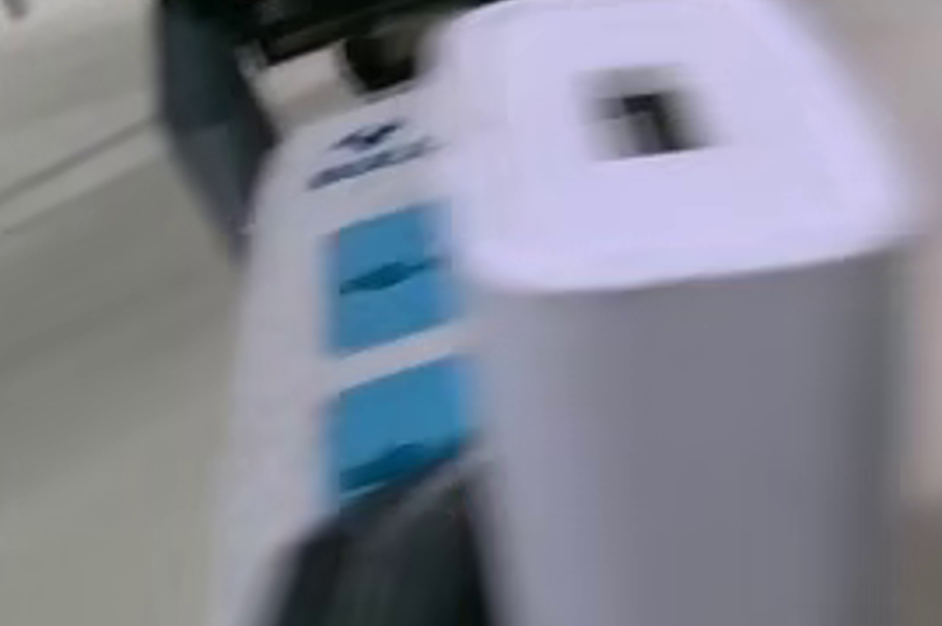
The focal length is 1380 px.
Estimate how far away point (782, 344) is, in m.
0.07
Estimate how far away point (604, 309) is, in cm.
6.3
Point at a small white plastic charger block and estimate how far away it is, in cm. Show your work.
Position in the image: (688, 208)
Endpoints: (483, 467), (899, 408)
Size in pixels = √((899 - 483)² + (467 - 408)²) = 420 px
Actual size ≈ 2.1 cm
Distance from the camera = focal length × actual size / size in pixels = 1380 × 2.1 / 420 = 6.9 cm
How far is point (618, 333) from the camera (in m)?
0.06
